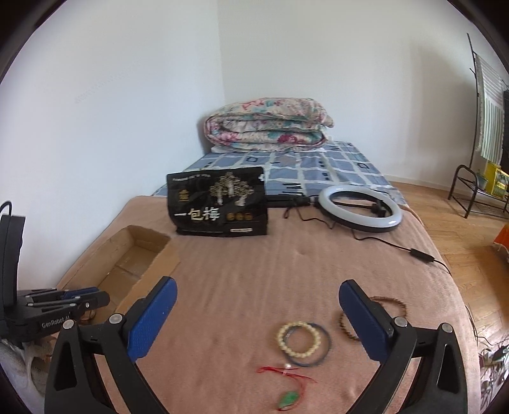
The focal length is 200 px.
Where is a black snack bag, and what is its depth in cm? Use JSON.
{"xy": [218, 203], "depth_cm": 43.2}
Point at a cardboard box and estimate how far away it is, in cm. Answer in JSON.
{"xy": [136, 256], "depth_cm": 39.2}
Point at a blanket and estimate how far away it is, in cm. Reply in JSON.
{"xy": [266, 124], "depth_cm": 101.7}
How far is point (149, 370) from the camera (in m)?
0.193
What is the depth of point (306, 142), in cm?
103.4
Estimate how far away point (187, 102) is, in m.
0.899
